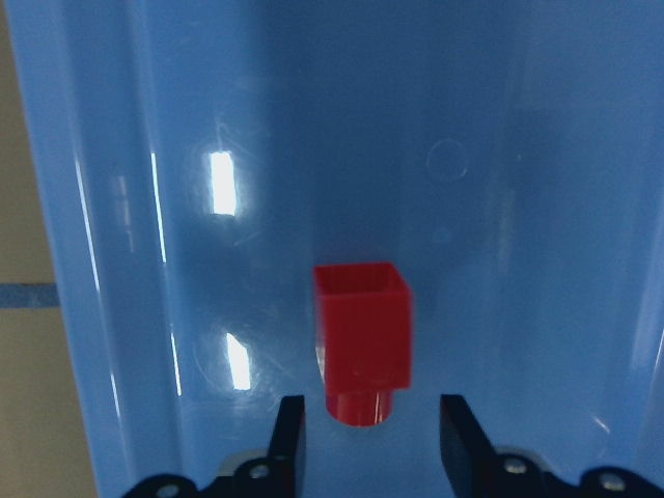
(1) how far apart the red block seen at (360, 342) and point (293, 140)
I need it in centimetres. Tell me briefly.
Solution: The red block seen at (360, 342) and point (293, 140) are 7.4 centimetres apart.
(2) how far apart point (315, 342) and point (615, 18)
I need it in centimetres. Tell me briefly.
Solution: Point (315, 342) and point (615, 18) are 16.3 centimetres apart.
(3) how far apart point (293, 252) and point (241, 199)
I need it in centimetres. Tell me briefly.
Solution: Point (293, 252) and point (241, 199) are 2.7 centimetres apart.
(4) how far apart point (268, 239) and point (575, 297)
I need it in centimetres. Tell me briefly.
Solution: Point (268, 239) and point (575, 297) are 13.1 centimetres apart.
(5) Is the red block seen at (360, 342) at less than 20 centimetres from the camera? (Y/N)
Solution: Y.
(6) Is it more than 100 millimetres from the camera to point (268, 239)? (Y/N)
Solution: Y.
